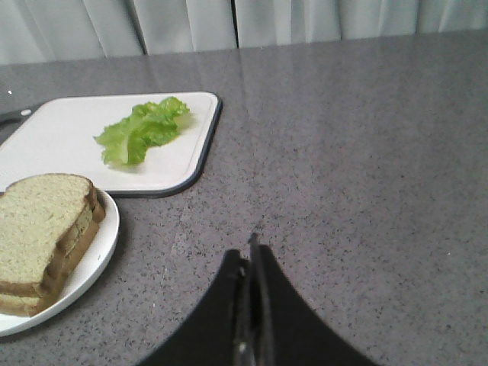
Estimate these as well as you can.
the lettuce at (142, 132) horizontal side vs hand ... left
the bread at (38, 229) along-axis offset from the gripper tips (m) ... 0.214
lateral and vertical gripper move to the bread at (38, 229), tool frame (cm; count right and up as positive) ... (-19.5, -10.2)
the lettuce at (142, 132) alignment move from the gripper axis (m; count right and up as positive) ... (-0.139, -0.054)
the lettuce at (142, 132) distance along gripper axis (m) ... 0.395
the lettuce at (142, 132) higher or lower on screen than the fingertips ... higher
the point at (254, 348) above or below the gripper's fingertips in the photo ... below
